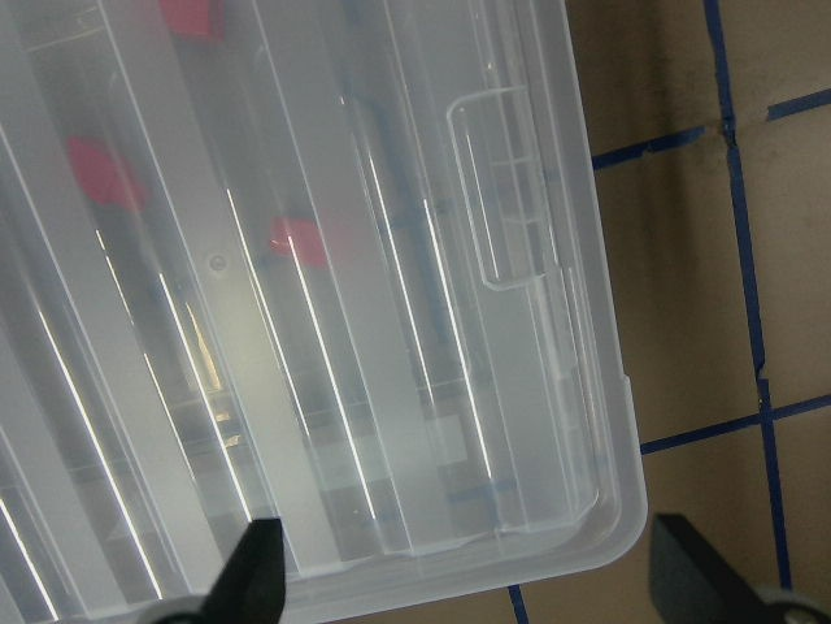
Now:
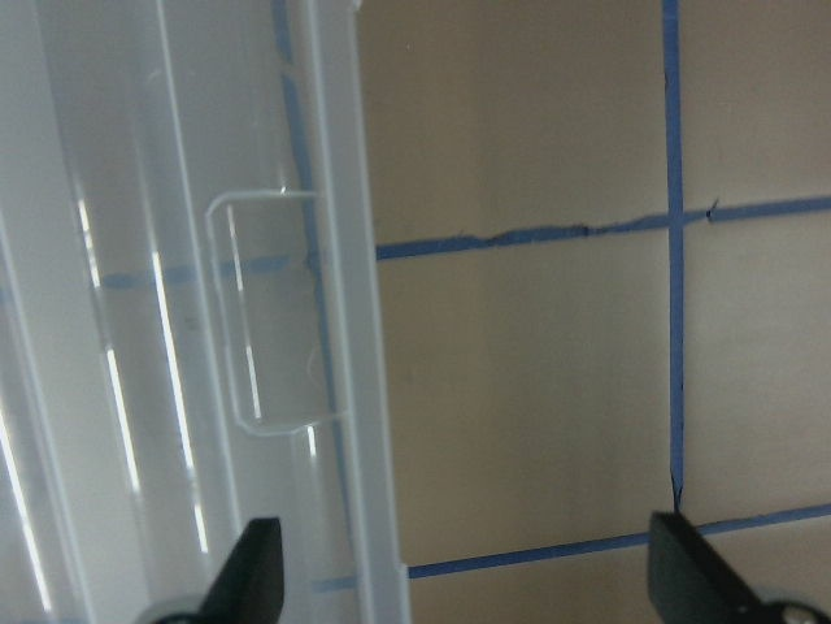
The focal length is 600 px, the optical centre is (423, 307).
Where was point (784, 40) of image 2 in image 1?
out of view
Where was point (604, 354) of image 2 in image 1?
out of view
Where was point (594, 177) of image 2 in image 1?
out of view
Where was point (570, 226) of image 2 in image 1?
out of view
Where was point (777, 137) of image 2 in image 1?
out of view
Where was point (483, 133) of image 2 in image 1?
out of view
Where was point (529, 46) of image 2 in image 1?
out of view
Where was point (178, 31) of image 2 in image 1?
out of view
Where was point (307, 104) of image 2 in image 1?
out of view
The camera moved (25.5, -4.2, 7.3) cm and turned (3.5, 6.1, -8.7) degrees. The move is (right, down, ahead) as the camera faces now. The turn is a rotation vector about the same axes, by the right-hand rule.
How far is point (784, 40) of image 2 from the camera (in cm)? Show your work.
Match in image 1: out of view, so can't triangulate
Depth by eye ≈ 37.9 cm
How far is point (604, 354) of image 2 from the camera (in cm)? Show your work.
Match in image 1: out of view, so can't triangulate
Depth by eye ≈ 41.6 cm
